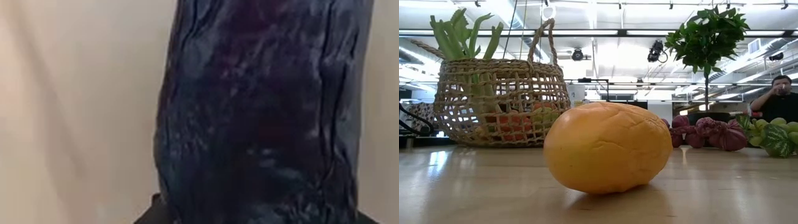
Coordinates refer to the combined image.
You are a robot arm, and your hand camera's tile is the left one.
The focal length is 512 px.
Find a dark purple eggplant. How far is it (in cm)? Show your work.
Location: (267, 76)
Endpoints: (162, 89), (360, 107)
Span in the image = sqrt((360 - 162)^2 + (107 - 89)^2) = 199 px
Actual span ≈ 3.1 cm
Distance from the camera = focal length * actual span / span in the image = 512 * 3.1 / 199 = 8.0 cm
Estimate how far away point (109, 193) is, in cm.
12.4
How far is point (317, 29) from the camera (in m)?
0.076
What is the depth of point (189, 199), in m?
0.082
